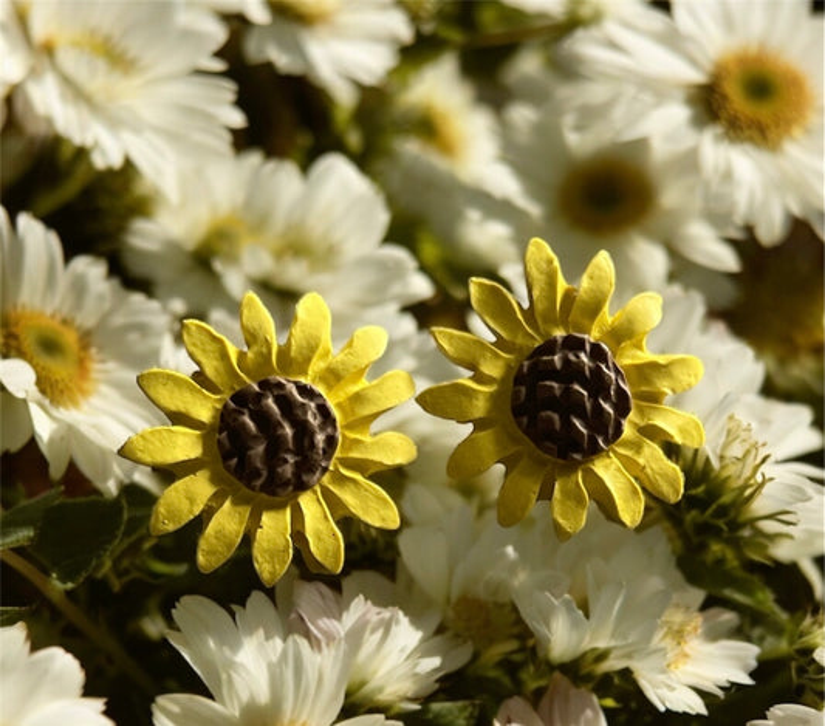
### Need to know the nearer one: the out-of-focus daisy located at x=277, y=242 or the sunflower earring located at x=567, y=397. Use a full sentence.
Between the sunflower earring located at x=567, y=397 and the out-of-focus daisy located at x=277, y=242, the nearer to the camera turns out to be the sunflower earring.

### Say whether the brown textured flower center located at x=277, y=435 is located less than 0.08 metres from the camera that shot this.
nope

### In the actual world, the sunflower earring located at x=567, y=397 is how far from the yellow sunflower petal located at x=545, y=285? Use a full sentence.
The estimated distance from the yellow sunflower petal located at x=545, y=285 to the sunflower earring located at x=567, y=397 is 0.012 metres.

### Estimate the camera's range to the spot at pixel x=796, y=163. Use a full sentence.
From where the picture was taken, the spot at pixel x=796, y=163 is about 0.254 metres away.

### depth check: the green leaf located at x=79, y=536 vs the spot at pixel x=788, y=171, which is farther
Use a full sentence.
Depth comparison of the green leaf located at x=79, y=536 and the spot at pixel x=788, y=171: the farther is the spot at pixel x=788, y=171.

